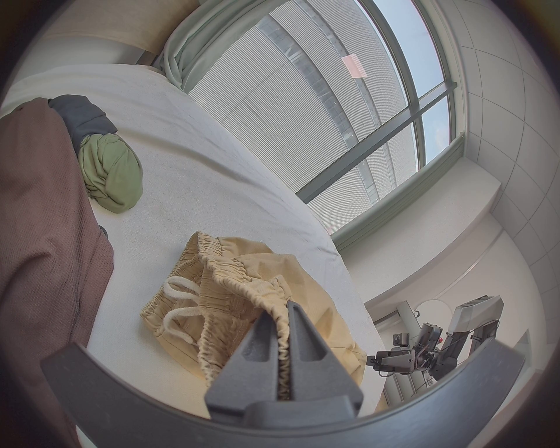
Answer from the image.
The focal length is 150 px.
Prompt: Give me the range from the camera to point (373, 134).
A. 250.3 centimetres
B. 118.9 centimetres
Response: B. 118.9 centimetres

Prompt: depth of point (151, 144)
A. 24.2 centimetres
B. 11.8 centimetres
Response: A. 24.2 centimetres

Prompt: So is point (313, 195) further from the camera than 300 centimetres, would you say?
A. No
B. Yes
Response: A. No

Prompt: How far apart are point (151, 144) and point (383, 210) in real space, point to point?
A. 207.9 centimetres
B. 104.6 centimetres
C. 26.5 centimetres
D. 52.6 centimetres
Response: A. 207.9 centimetres

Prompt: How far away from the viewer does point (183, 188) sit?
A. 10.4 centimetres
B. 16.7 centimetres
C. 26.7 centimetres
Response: C. 26.7 centimetres

